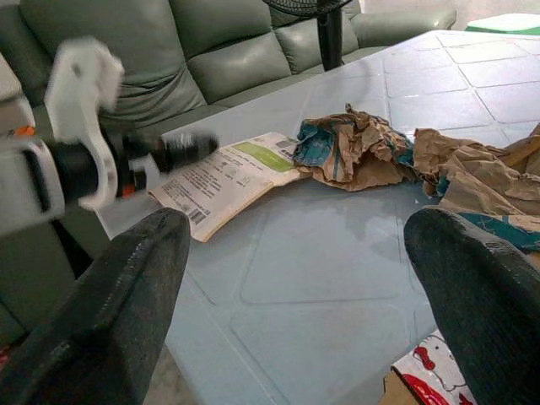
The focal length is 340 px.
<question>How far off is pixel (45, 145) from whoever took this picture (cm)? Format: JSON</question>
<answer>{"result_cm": 22.9}</answer>
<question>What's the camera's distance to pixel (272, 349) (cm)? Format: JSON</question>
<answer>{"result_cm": 19.7}</answer>
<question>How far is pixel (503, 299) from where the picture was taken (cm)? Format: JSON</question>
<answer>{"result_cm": 6.3}</answer>
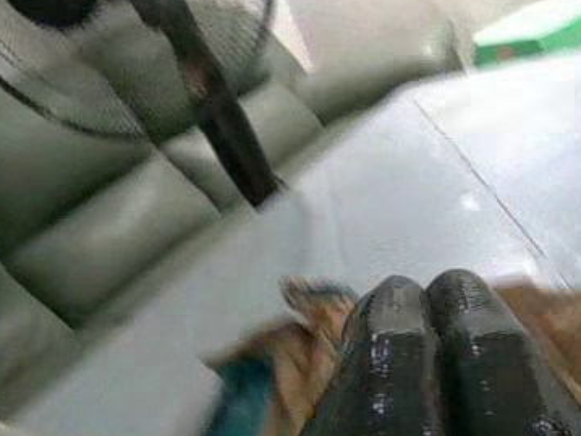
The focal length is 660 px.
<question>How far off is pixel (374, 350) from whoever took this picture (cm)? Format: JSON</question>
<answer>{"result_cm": 6.9}</answer>
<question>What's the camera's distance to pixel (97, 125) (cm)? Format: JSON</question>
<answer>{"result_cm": 82.9}</answer>
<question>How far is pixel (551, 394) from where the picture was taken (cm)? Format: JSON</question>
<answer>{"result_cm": 6.2}</answer>
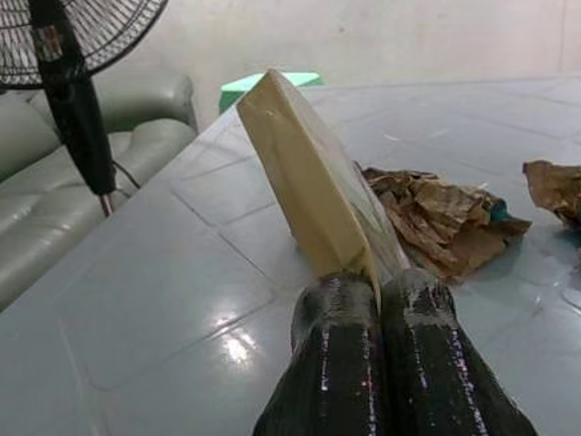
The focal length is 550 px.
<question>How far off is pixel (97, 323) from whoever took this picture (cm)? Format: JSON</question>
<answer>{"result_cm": 30.3}</answer>
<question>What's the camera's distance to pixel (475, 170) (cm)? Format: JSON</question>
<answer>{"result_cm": 45.0}</answer>
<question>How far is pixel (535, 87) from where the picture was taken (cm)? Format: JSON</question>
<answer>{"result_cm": 68.5}</answer>
